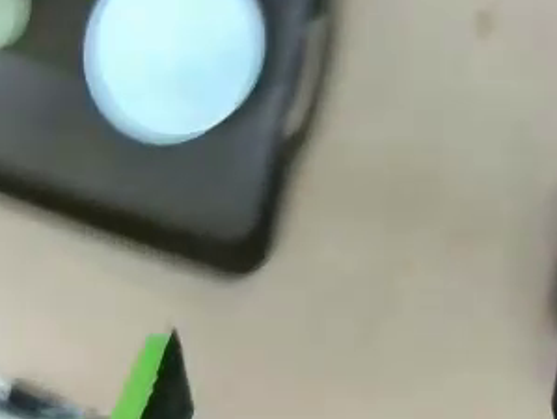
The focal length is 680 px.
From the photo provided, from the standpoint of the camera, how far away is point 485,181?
1.409ft

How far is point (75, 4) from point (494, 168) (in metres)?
0.33

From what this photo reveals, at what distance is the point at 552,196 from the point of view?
0.42 metres

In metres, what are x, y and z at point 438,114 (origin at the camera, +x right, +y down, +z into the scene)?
(0.104, -0.062, 0.430)

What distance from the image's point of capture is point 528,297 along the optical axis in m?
0.43

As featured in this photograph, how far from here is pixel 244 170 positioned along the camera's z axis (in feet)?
1.55

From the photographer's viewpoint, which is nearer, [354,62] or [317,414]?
[354,62]

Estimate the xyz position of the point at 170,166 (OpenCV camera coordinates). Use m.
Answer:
(-0.079, -0.030, 0.487)

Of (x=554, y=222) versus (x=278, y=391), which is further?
(x=278, y=391)

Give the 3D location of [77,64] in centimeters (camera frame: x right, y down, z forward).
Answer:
(-15.6, -10.8, 49.6)

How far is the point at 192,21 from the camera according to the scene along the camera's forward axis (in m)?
0.41

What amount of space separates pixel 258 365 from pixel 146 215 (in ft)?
0.46

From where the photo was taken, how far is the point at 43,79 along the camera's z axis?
1.662ft

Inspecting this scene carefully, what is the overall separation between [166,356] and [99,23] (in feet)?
1.13

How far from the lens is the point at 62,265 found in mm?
533

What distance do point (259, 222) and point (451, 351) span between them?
0.530 feet

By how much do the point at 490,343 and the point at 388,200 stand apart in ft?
0.41

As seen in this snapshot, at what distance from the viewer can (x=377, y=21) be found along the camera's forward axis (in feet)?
1.41

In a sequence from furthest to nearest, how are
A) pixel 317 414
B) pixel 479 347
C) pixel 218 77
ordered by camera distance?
pixel 317 414 > pixel 479 347 > pixel 218 77

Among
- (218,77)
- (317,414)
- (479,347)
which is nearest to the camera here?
(218,77)

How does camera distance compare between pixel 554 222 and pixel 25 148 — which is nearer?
pixel 554 222

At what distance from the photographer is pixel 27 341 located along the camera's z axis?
0.56 metres

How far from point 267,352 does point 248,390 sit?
0.04 meters
